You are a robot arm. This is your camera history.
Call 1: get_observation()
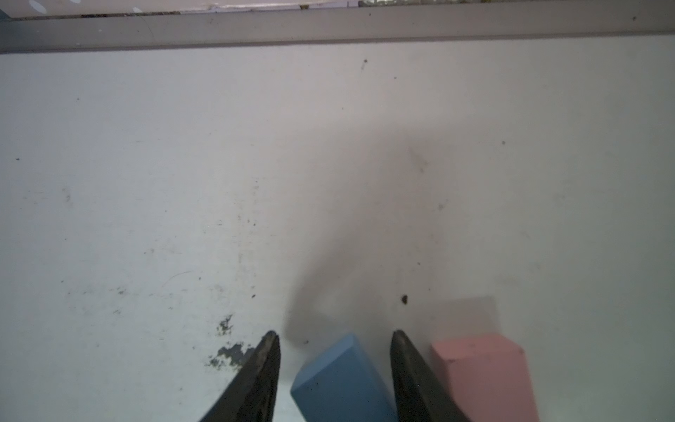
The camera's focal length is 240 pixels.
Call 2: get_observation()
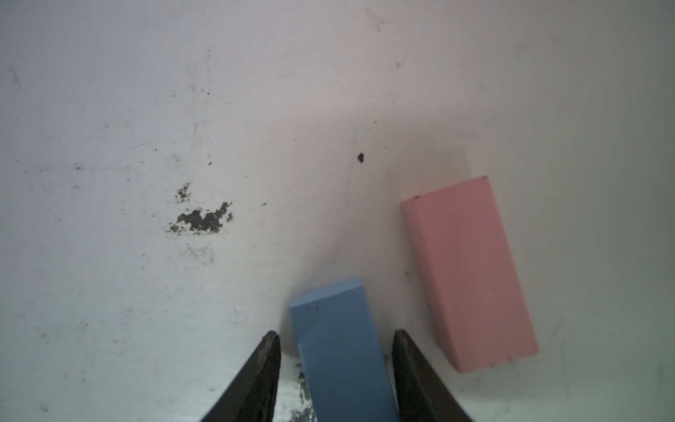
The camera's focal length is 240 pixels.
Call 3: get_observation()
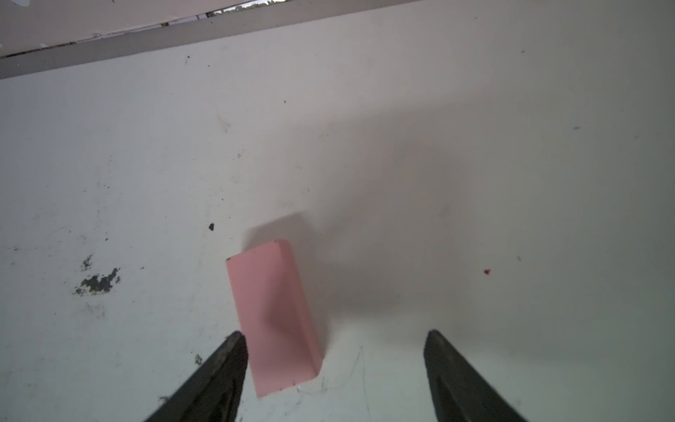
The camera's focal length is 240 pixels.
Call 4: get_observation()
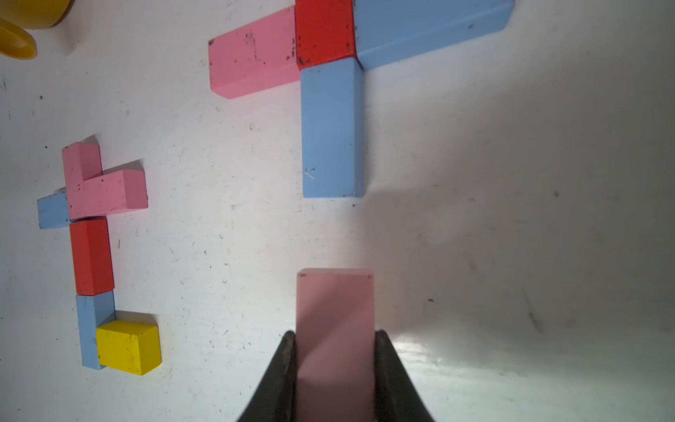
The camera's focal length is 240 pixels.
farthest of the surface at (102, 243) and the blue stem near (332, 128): surface at (102, 243)
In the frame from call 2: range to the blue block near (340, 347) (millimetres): 84
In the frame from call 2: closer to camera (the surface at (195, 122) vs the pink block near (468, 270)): pink block near (468, 270)
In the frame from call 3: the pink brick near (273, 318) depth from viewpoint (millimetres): 110
